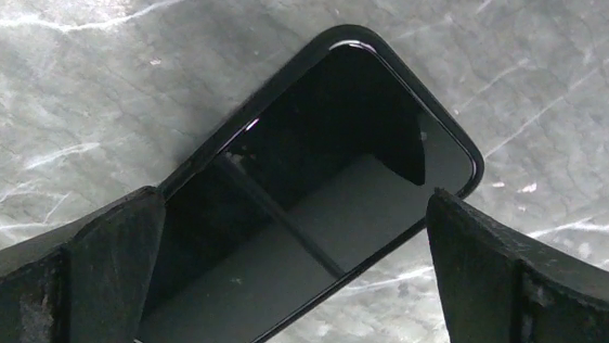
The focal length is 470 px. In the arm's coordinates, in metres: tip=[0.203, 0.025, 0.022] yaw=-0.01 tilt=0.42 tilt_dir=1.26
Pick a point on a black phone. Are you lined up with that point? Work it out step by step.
Black phone: at (299, 193)
Going straight down, the gripper lands at: (292, 182)
Offset right in the picture: about 0.002 m
Offset up in the picture: about -0.004 m
Picture right, in the arm's axes = (cos(yaw), sin(yaw)) = (cos(-0.01), sin(-0.01)) = (1.000, -0.010)
Picture up, in the arm's axes = (-sin(yaw), cos(yaw)) = (0.010, 1.000)
Move = offset right * picture right + offset up * picture up = 0.002 * (1.000, -0.010) + (-0.004) * (0.010, 1.000) = (0.002, -0.004) m
Goal = tip + move = (0.203, 0.025) + (0.002, -0.004) = (0.205, 0.021) m
Distance to move = sqrt(0.002^2 + (-0.004)^2) = 0.004 m
Lined up (within 0.02 m)? 0.004 < 0.02, so yes
